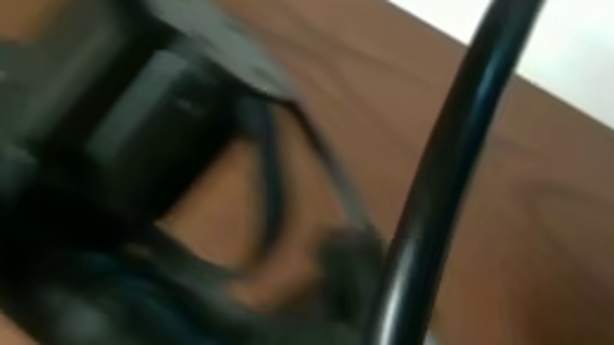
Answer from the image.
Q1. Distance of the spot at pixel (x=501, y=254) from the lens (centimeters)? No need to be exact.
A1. 65

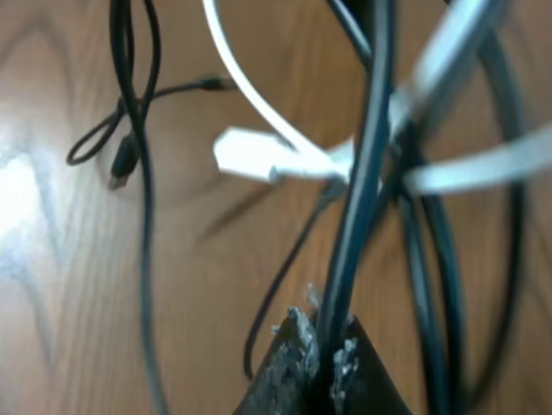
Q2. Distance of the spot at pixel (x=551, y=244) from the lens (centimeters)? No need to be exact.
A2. 47

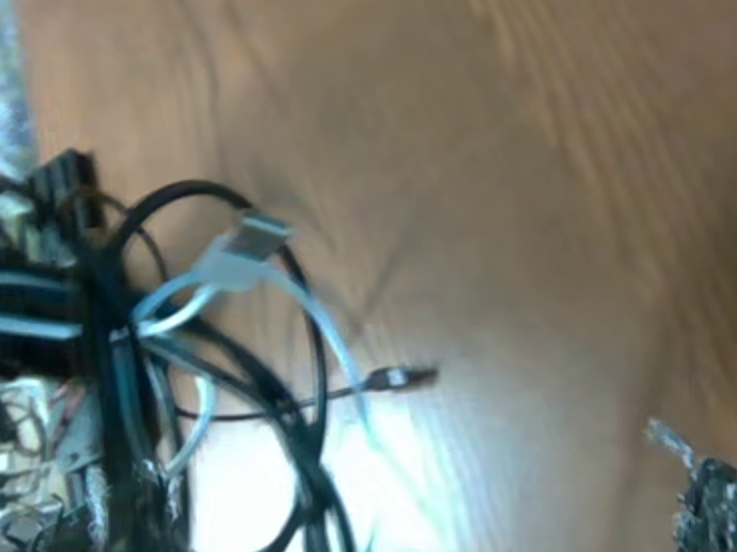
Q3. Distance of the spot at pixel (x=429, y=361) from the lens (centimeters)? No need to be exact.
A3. 46

